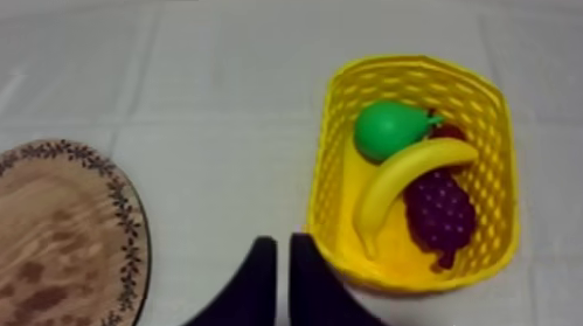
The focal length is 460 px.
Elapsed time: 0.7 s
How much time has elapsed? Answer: The elapsed time is 0.7 seconds.
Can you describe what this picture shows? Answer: A yellow basket holding toy fruit, including a banana, purple grapes and a green pear-like piece, sits to the right of a partly visible brown patterned plate, with dark gripper fingers at the bottom edge.
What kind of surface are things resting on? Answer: They are resting on a flat, whitish surface with faint crease-like lines.
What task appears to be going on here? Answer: Picking or placing toy fruit
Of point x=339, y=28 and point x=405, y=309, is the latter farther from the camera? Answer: No.
